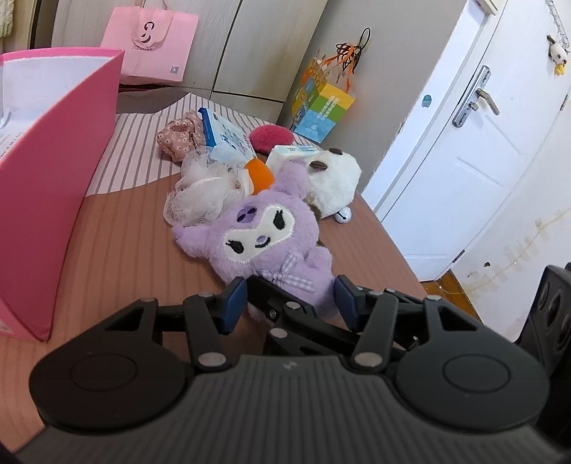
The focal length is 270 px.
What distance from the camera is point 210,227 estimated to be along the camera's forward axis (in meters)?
0.193

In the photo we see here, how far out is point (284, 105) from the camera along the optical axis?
1.166 m

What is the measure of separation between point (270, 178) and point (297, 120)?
61.0 cm

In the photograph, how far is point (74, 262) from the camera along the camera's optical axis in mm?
150

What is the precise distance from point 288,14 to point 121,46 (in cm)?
64.7

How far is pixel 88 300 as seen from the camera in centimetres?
13.8

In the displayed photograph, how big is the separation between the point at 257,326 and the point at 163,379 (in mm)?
138

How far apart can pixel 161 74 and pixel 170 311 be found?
0.855 meters

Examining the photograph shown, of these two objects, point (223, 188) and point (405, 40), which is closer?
point (223, 188)

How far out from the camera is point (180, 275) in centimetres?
18.7

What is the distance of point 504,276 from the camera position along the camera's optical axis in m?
1.077

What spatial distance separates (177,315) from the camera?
9.4 cm

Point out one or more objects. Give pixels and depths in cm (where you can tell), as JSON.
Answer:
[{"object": "white mesh puff", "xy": [198, 195]}, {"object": "white door", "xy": [475, 118], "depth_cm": 64.0}, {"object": "red fuzzy ball", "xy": [269, 137], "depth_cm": 35.9}, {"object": "purple plush doll", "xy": [264, 236], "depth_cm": 16.5}, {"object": "floral scrunchie", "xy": [177, 137], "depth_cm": 26.2}]

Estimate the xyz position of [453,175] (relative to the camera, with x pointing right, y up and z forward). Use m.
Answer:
(0.579, 0.157, 0.804)

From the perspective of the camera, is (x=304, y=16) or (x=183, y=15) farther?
(x=304, y=16)

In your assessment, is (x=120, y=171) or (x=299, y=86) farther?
(x=299, y=86)

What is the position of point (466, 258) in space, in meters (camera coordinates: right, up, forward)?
(1.049, -0.228, 1.313)

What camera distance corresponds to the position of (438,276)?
56.28 inches
